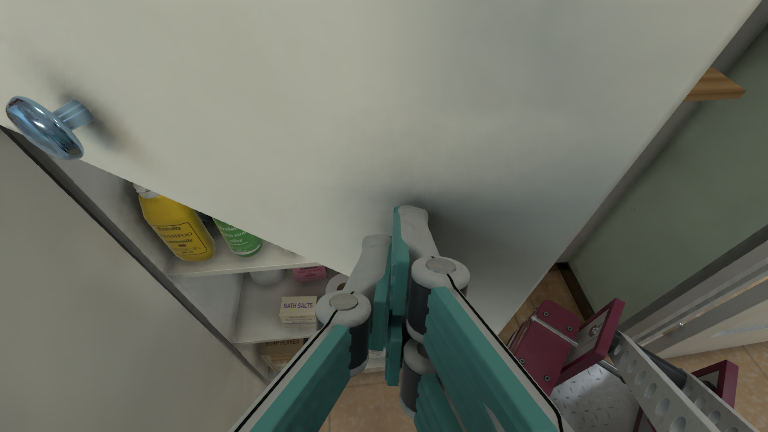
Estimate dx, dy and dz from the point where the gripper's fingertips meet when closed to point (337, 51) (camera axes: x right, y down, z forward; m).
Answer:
(-0.017, -0.070, -0.028)

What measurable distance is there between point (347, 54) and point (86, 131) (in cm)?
22.4

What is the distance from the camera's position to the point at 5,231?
0.330m

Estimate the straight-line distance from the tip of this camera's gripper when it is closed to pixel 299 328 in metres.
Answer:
0.862

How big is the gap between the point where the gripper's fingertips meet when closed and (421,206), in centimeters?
2.9

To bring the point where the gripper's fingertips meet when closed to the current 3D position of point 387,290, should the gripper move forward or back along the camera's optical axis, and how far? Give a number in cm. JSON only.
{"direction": "back", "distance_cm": 2.8}

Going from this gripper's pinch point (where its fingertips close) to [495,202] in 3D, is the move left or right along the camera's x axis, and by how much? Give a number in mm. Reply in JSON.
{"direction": "right", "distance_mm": 35}

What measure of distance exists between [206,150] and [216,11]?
0.270ft

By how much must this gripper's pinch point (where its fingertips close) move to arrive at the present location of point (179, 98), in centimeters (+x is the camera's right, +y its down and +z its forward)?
(-9.4, -7.4, 2.4)

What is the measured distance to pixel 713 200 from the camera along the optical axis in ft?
2.927

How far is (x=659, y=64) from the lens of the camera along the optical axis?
0.231ft

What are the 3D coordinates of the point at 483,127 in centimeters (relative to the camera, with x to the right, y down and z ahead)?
(2.9, -2.5, 9.8)

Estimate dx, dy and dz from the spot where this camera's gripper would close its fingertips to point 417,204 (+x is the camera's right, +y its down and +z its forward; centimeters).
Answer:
(1.0, -2.6, 0.6)

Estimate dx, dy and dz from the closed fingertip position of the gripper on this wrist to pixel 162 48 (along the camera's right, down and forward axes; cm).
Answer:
(-9.0, -8.7, 0.5)

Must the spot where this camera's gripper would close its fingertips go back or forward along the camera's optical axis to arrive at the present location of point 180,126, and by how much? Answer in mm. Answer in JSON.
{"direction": "forward", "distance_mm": 41}

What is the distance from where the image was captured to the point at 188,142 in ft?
0.582

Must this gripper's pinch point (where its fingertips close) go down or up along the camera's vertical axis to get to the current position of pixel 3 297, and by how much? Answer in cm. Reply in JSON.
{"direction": "down", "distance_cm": 5.6}

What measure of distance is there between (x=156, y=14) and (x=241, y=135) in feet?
0.166

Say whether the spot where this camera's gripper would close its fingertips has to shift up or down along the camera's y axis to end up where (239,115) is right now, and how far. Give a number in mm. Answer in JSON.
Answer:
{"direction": "up", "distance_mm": 64}

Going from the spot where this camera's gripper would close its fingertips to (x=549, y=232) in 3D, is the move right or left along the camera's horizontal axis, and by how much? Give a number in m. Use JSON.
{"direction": "right", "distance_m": 0.053}
